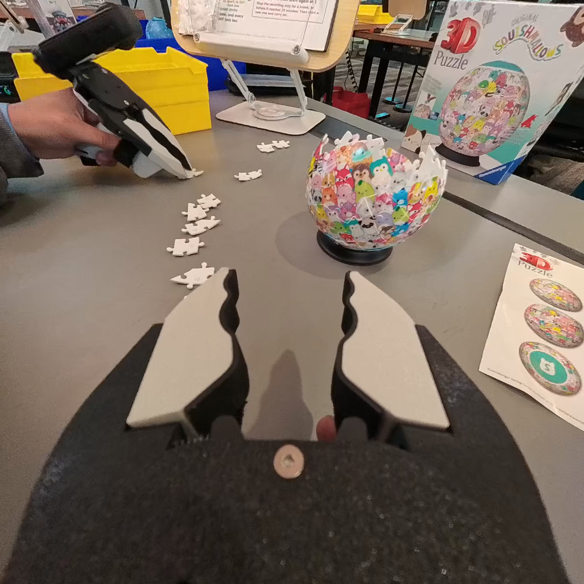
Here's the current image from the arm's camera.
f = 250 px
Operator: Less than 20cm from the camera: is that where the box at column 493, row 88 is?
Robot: no
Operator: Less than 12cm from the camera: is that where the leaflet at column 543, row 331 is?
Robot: no
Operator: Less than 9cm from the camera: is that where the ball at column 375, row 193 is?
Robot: no
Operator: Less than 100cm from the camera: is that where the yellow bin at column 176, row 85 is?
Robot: yes
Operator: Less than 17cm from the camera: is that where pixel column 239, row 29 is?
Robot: no
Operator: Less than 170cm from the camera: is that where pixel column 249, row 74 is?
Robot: yes
